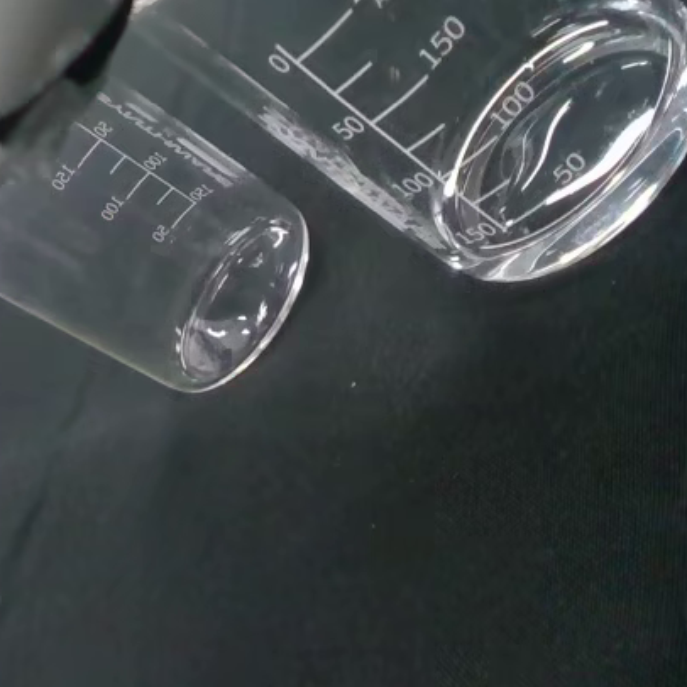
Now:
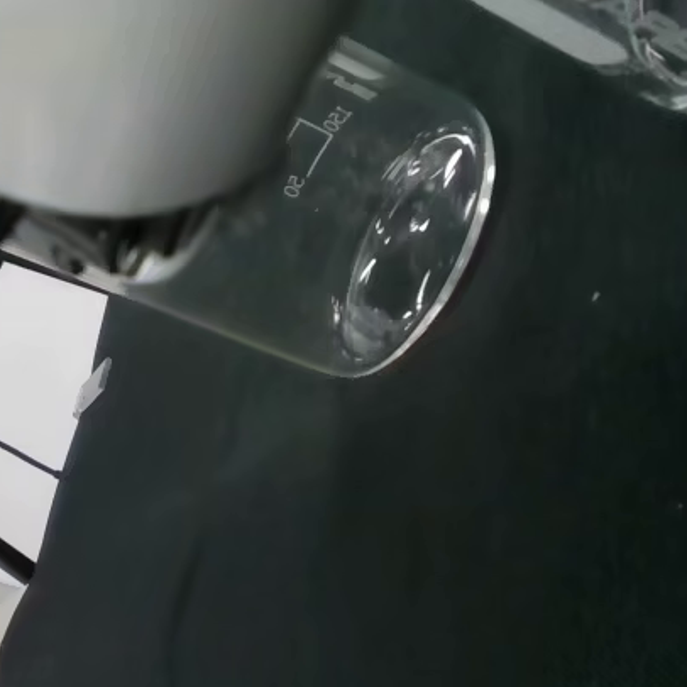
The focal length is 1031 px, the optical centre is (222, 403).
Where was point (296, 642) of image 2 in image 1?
[118, 582]
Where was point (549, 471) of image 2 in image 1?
[306, 491]
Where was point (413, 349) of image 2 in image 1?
[232, 382]
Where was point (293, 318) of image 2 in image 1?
[146, 340]
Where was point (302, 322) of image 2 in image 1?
[152, 343]
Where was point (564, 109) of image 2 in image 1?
[356, 239]
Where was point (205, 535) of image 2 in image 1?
[47, 489]
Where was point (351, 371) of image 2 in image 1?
[186, 387]
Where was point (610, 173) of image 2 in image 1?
[374, 299]
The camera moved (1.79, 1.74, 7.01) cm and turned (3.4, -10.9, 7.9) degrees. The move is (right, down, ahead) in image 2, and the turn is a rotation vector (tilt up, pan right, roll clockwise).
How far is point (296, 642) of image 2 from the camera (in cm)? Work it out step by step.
Match in image 1: (118, 582)
Lens distortion: small
With the camera's turn undone = (118, 582) rotated by (-3.4, 10.9, -7.9) degrees = (344, 645)
Shift in x = 344 − 296 = 48 px
Pixels from centre = 344 − 222 = 122 px
Depth = (focal length × move right − pixels from centre × move ahead) ÷ shift = (1031 × 1.79 − 122 × 7.01) ÷ 48 = (1845.49 − 855.22) ÷ 48 = 990.27 ÷ 48 = 20.6 cm
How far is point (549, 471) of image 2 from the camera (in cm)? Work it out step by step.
Match in image 1: (306, 491)
Lens distortion: small
With the camera's turn undone = (306, 491) rotated by (-3.4, 10.9, -7.9) degrees = (526, 530)
Shift in y = 530 − 471 = 59 px
Pixels from centre = 530 − 403 = 127 px
Depth = (focal length × move down − pixels from centre × move ahead) ÷ shift = (1031 × 1.74 − 127 × 7.01) ÷ 59 = (1793.94 − 890.27) ÷ 59 = 903.67 ÷ 59 = 15.3 cm
